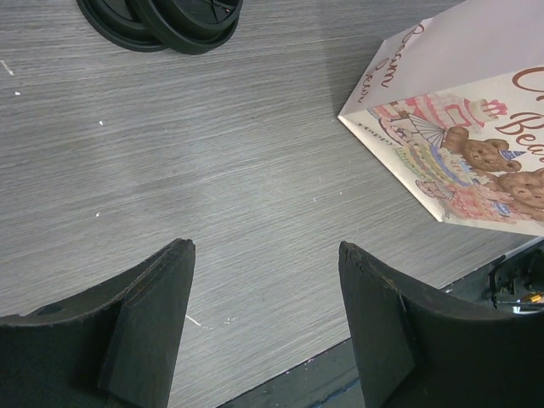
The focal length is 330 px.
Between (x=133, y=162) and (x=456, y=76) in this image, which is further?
(x=133, y=162)

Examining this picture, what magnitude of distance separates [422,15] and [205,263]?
0.37 metres

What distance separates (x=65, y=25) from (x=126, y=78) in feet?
0.17

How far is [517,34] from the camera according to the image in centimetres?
20.9

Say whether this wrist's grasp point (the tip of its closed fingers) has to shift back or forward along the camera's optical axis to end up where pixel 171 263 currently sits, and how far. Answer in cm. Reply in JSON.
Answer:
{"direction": "back", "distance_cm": 3.3}

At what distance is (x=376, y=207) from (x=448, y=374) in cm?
34.1

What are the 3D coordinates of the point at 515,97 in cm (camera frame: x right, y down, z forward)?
(15.1, -6.7, 20.5)

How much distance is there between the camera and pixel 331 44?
0.34 meters

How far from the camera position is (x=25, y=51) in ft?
0.78

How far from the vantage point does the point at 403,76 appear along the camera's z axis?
0.933 feet

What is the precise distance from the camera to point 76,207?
261mm

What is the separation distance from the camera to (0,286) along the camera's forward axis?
245 mm

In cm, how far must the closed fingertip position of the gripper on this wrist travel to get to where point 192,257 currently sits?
3.4

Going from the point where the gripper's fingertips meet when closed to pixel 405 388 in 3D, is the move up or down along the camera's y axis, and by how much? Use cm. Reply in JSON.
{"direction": "down", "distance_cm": 2.6}

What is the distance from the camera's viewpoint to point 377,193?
0.39 metres

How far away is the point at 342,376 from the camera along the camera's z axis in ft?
1.29

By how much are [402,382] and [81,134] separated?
0.888 feet

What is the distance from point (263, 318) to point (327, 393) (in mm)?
137

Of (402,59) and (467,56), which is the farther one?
(402,59)

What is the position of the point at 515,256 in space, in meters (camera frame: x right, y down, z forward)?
(0.382, 0.079, 0.520)

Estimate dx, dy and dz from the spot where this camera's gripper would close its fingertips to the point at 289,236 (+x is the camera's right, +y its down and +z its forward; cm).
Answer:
(2.0, 1.4, 19.5)

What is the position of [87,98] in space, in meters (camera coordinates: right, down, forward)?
(-0.143, -0.083, 0.256)

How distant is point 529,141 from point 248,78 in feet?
0.75

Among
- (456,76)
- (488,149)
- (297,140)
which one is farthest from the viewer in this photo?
(297,140)

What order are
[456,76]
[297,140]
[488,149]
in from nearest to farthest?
[456,76]
[488,149]
[297,140]

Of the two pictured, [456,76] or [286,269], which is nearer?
[456,76]

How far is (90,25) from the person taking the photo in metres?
0.25
